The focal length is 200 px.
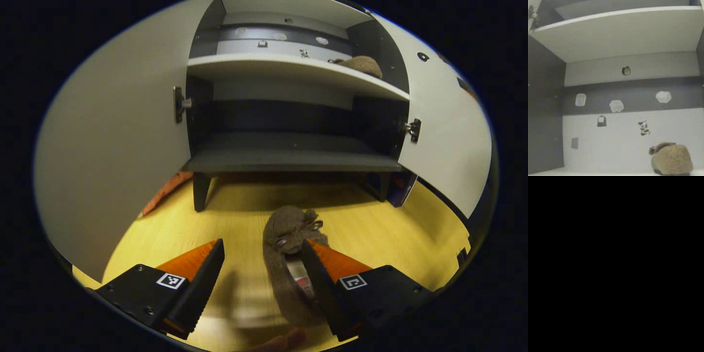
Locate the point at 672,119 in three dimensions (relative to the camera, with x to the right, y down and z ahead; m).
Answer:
(0.184, 0.117, 0.602)

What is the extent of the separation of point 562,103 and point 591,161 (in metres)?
0.265

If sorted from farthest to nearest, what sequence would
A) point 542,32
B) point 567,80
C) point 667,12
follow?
point 567,80 > point 542,32 > point 667,12

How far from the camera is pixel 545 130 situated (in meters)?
0.575

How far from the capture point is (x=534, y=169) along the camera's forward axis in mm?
479

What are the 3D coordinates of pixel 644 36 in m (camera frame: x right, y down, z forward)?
(0.084, -0.189, 0.593)

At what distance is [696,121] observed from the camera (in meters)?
0.578

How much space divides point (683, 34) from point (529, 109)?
1.728 feet

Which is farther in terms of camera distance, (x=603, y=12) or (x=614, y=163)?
(x=603, y=12)

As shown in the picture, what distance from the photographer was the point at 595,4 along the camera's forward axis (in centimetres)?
65.6

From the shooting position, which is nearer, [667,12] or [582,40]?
[667,12]

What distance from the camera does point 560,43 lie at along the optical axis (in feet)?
2.043

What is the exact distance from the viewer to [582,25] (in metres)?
0.537

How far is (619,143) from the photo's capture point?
2.037 feet

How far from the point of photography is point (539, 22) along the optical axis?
571 millimetres

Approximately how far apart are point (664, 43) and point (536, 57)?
0.420m

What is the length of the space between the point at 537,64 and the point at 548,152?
318mm

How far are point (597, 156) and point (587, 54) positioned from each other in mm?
417

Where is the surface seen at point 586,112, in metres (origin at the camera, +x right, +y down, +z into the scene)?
(-0.108, 0.098, 0.689)

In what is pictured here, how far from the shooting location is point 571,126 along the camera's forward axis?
68.6 centimetres

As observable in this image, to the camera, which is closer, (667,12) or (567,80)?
(667,12)

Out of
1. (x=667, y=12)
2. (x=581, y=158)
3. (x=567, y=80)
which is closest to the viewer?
(x=667, y=12)

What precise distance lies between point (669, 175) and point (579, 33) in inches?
20.12
